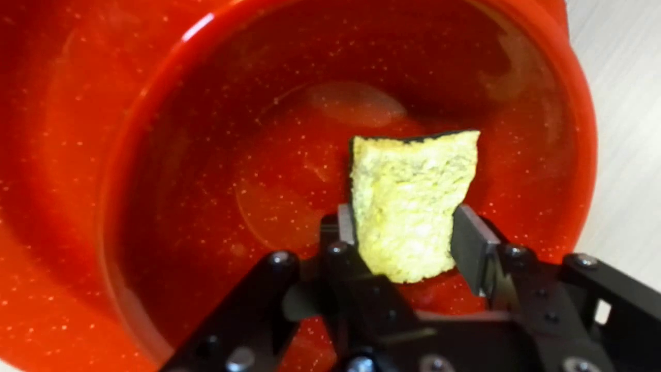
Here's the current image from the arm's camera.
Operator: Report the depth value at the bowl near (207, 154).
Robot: 0.148 m
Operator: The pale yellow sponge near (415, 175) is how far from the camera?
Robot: 0.155 m
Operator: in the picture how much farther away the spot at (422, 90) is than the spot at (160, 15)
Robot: 0.031 m
